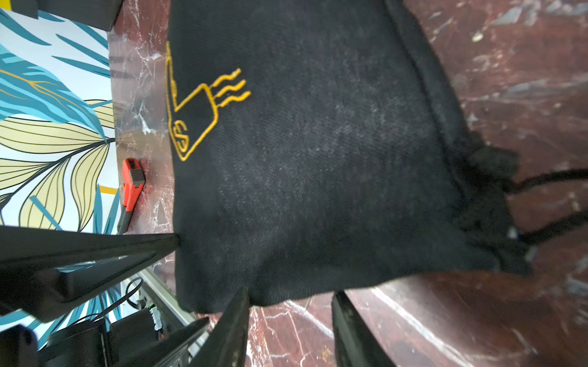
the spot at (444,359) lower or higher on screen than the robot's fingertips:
lower
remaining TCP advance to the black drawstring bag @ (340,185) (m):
0.015
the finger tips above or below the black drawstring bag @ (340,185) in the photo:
below
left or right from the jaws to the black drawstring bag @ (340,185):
right
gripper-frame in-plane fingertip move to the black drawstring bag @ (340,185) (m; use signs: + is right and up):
[0.021, 0.047]
